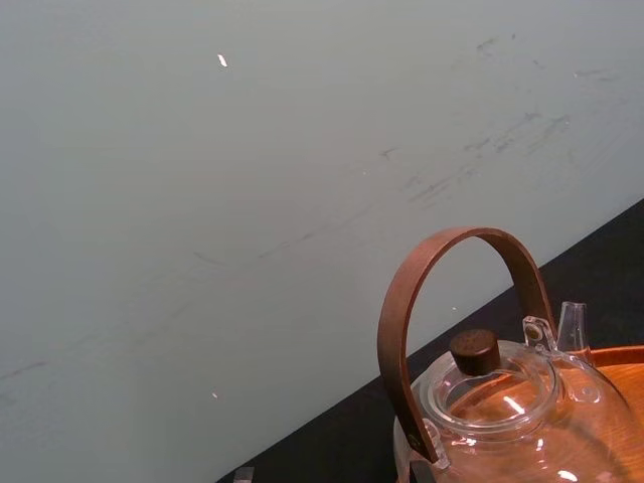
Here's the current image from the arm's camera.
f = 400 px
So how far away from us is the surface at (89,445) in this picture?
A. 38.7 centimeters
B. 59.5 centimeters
A.
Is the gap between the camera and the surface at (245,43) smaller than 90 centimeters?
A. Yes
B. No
A.
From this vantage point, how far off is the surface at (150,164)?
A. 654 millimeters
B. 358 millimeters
B.
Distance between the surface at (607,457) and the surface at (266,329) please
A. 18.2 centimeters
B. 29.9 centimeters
B.
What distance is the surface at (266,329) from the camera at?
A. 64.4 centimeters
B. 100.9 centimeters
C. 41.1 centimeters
C.
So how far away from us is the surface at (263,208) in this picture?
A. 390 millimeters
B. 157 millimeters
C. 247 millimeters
A.
